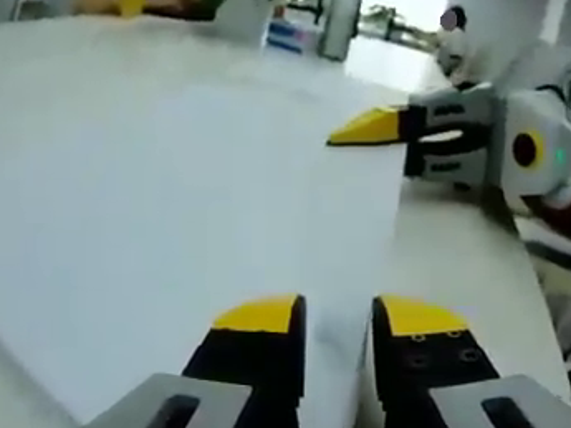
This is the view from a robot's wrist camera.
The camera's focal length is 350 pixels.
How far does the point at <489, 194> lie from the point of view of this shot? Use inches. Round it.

11 inches

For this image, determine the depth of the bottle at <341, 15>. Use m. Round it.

0.70 meters

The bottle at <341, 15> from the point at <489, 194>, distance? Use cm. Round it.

60 centimeters

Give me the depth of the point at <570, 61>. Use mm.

778 millimeters

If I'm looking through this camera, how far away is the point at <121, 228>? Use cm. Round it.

17 centimeters

